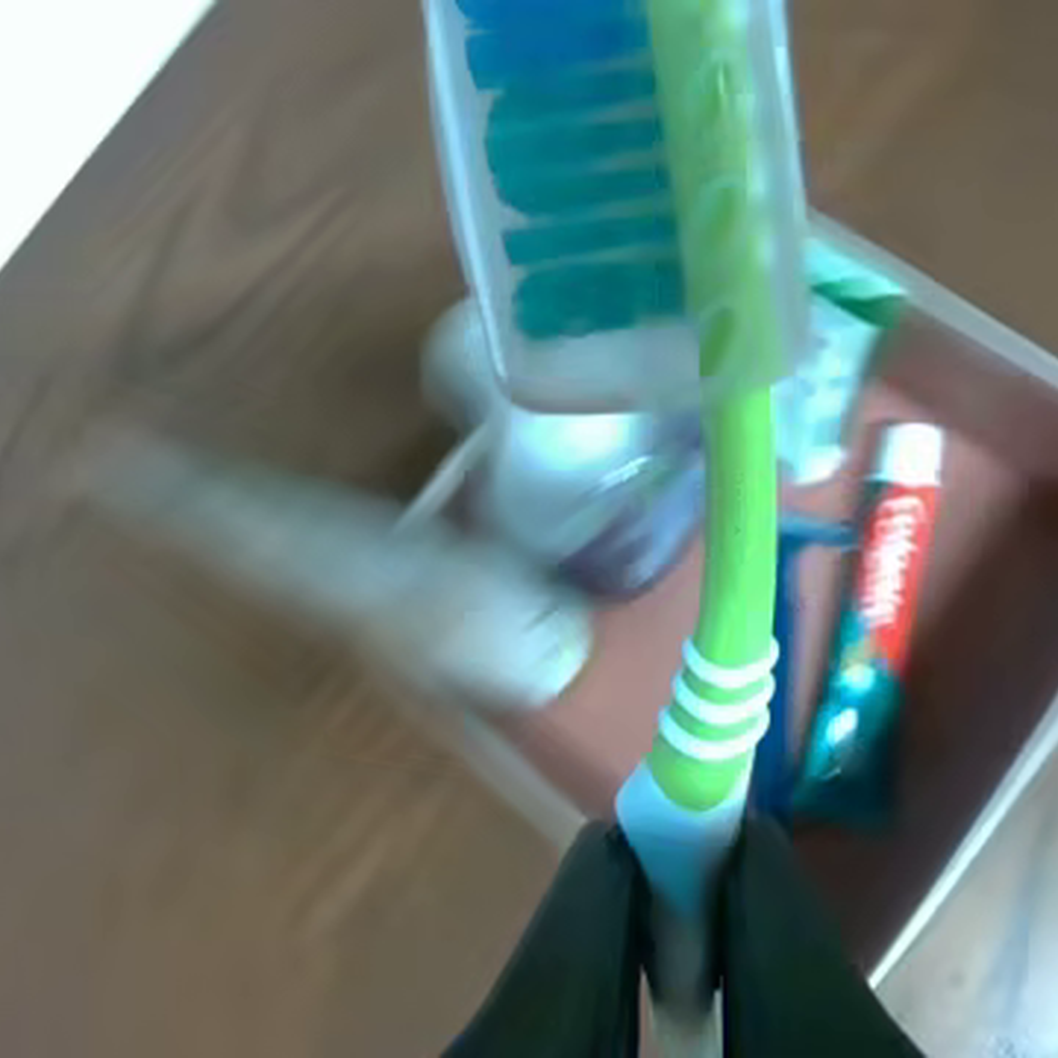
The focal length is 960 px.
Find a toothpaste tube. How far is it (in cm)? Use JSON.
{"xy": [844, 783], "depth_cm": 33.8}
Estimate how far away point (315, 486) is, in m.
0.415
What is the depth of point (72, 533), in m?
0.431
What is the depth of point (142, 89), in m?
0.484
